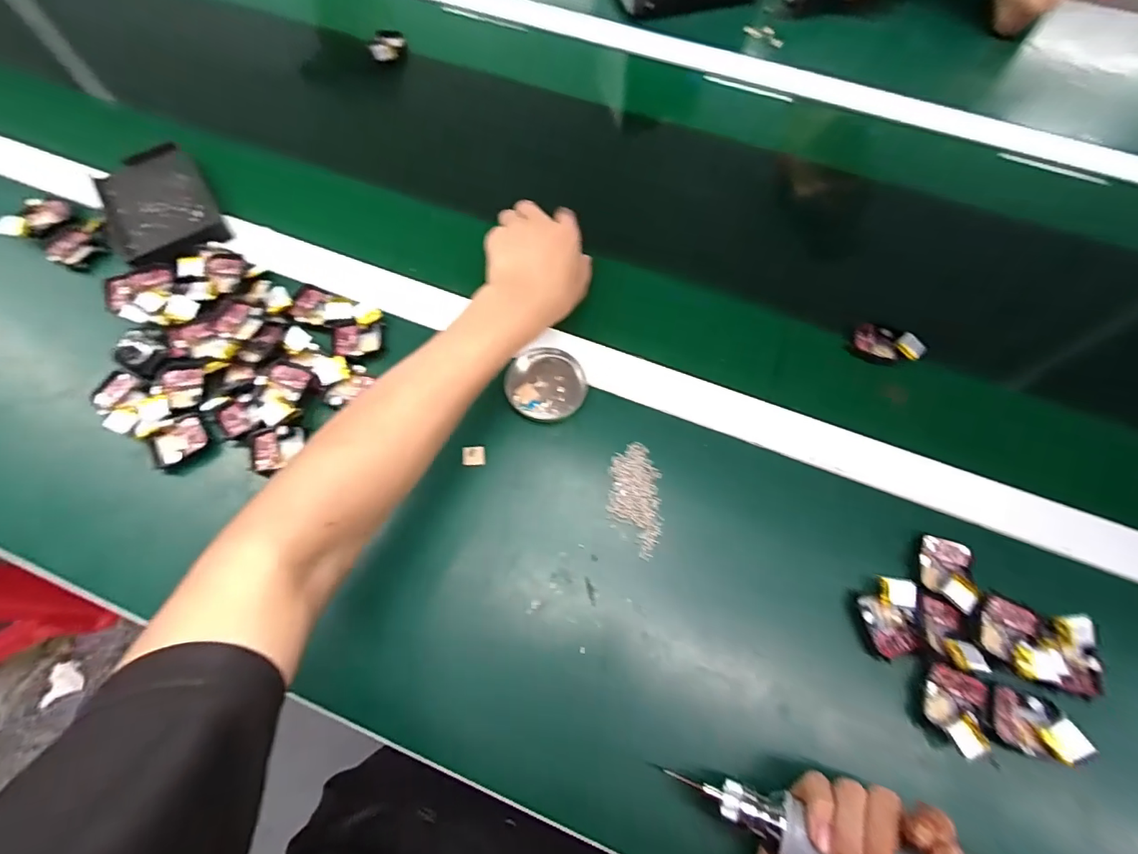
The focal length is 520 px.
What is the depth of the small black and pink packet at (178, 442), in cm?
41.2
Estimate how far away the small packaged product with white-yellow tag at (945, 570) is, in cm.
38.1
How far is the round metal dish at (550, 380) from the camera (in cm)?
43.7
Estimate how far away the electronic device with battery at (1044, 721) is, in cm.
34.4
